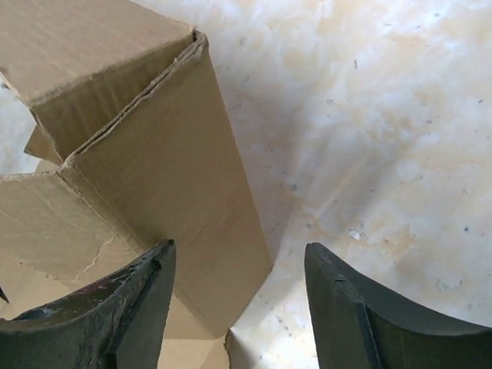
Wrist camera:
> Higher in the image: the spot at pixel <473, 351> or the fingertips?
The fingertips.
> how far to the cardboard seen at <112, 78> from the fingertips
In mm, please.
Around 79mm.
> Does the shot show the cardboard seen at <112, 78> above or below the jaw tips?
Above.
